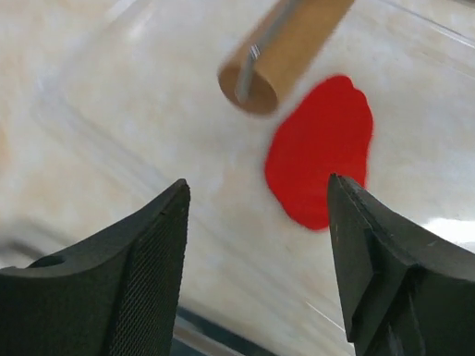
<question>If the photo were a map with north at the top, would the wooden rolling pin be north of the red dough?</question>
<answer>Yes</answer>
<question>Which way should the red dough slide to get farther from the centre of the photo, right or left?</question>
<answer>Right</answer>
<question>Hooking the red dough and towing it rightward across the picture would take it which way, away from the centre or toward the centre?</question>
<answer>Away from the centre</answer>
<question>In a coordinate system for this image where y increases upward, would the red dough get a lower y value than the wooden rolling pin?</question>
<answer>Yes</answer>
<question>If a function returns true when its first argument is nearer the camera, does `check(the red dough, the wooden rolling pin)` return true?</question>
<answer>No</answer>
